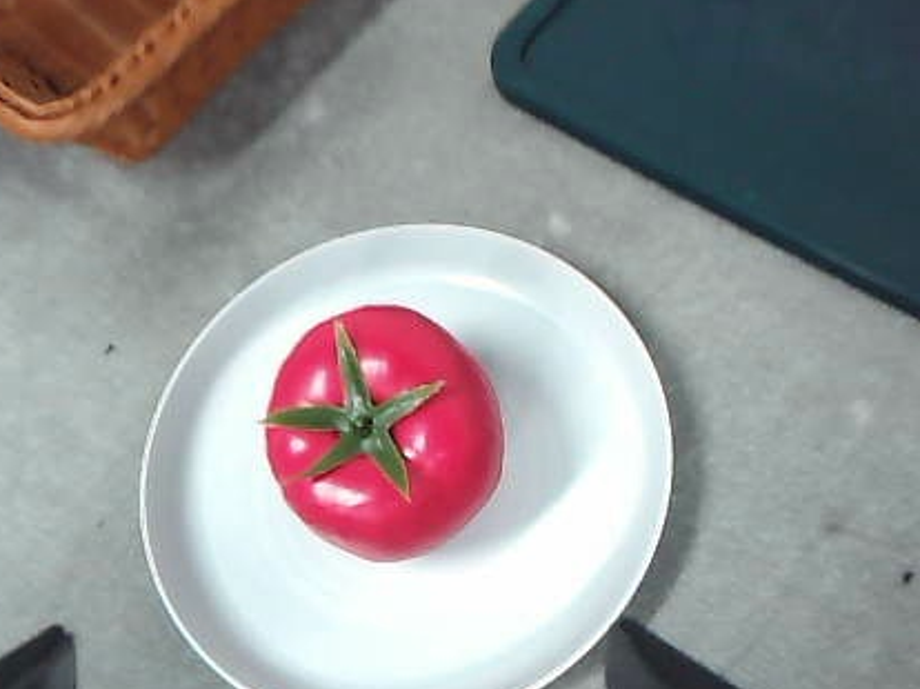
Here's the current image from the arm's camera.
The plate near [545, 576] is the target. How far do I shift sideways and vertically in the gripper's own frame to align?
6.6 cm to the right and 9.5 cm down
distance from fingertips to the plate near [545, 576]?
approx 21.5 cm
